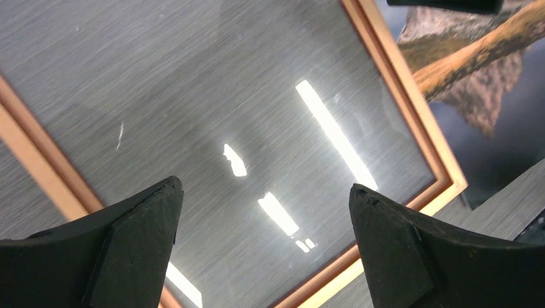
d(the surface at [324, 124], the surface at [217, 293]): 19.7 centimeters
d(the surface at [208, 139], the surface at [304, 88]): 10.7 centimeters
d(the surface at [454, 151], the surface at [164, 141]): 31.1 centimeters
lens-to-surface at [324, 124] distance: 28.3 centimeters
